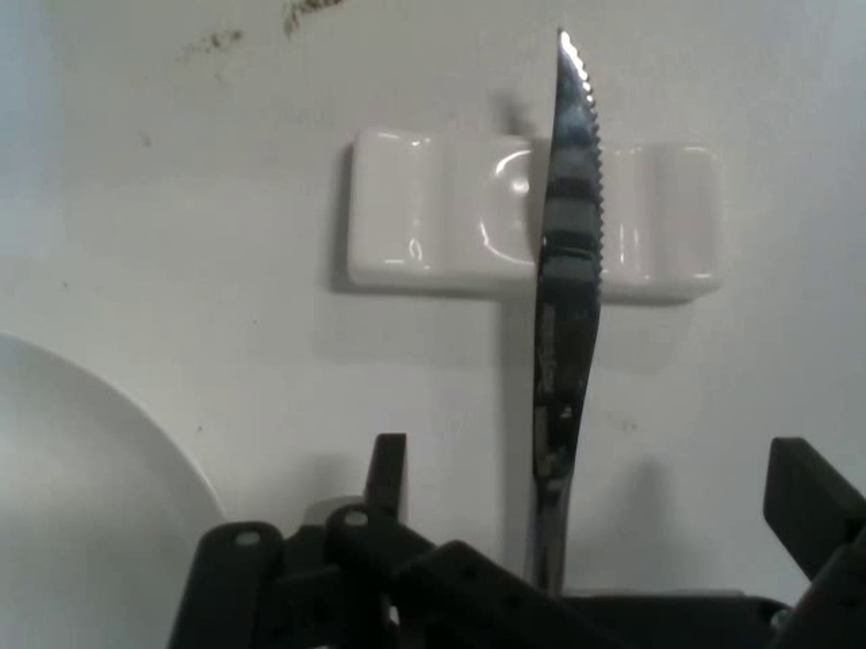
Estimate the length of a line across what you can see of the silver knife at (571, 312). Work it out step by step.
Physical size ≈ 1.7 cm
Edges: (537, 311), (599, 314)
Size in the image = √((599 - 537)² + (314 - 311)²) = 62 px
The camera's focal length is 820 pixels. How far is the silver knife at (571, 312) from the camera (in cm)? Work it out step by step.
Distance from the camera = focal length × physical size / size in the image = 820 × 1.7 / 62 = 22.5 cm
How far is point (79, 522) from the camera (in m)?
0.222
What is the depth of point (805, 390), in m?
0.246
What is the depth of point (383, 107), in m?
0.241
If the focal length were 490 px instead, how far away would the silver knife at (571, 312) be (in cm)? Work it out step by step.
Distance from the camera = focal length × physical size / size in the image = 490 × 1.7 / 62 = 13.4 cm
